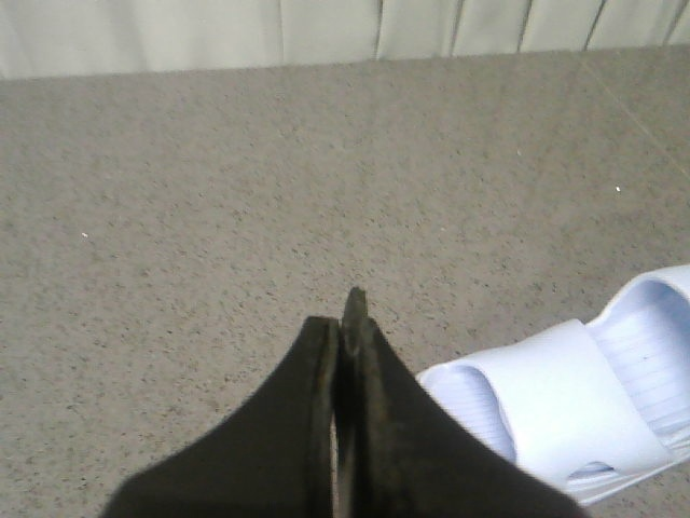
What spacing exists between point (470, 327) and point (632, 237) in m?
0.194

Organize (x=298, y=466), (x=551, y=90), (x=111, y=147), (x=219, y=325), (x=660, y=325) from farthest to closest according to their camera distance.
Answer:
1. (x=551, y=90)
2. (x=111, y=147)
3. (x=219, y=325)
4. (x=660, y=325)
5. (x=298, y=466)

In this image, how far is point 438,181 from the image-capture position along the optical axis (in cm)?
53.1

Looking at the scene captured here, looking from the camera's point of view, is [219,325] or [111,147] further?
[111,147]

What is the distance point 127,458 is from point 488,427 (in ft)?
0.750

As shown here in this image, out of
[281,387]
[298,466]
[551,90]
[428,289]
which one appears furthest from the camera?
[551,90]

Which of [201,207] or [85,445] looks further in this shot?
[201,207]

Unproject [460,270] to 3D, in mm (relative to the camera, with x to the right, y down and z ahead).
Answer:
(98, 30, 451)

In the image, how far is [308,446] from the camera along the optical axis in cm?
6.8

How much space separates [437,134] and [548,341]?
1.000 feet

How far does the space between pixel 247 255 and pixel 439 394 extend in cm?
20.1

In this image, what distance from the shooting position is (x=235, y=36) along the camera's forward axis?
0.631m

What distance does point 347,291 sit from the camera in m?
0.430

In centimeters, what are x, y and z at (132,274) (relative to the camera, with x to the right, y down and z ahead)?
(-17.5, 3.2, 43.5)

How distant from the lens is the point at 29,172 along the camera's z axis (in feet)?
1.690

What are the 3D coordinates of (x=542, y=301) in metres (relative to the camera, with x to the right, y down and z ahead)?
(0.160, 0.054, 0.430)

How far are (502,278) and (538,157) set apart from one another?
7.25 inches

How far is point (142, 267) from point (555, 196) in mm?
388

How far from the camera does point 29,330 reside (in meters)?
0.395

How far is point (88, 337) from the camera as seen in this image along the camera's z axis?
1.291 ft

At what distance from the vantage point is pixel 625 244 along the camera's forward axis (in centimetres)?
48.0

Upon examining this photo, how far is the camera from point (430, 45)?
683 millimetres
